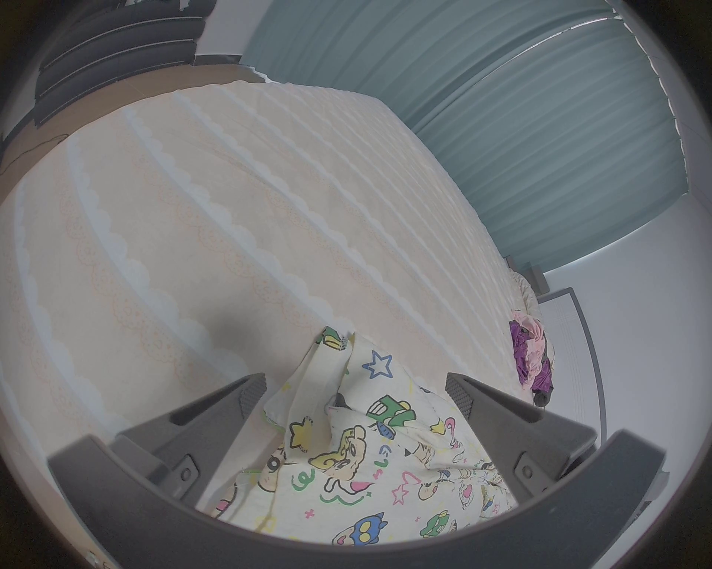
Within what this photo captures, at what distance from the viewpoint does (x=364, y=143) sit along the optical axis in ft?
1.218

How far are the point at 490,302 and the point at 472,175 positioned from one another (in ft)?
3.819

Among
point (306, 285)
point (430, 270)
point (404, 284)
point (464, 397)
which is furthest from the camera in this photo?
point (430, 270)

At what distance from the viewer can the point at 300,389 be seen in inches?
4.72

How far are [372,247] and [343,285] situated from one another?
77mm

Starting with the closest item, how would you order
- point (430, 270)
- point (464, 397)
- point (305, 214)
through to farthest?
point (464, 397)
point (305, 214)
point (430, 270)

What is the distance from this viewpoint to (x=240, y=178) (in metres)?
0.156

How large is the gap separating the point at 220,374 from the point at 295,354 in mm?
54

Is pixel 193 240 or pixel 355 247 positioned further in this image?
pixel 355 247

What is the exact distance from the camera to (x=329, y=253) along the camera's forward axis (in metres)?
0.191

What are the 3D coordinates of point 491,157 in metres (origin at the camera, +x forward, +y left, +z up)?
(1.012, -0.956, 0.893)

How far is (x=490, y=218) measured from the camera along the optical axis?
4.397 feet

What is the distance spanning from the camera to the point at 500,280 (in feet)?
2.526

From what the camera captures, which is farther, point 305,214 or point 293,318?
point 305,214

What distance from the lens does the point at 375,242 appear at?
246 millimetres

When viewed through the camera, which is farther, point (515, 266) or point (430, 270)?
point (515, 266)

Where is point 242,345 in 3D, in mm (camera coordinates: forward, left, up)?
(114, 74, -40)

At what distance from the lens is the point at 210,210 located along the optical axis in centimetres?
12.9

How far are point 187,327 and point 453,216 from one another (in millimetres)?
691

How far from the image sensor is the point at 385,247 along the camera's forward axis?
25.6 cm

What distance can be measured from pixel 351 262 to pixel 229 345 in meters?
0.140

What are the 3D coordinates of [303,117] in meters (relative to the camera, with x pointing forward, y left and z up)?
(0.270, 0.091, 0.300)

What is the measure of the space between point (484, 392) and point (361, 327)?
0.128m
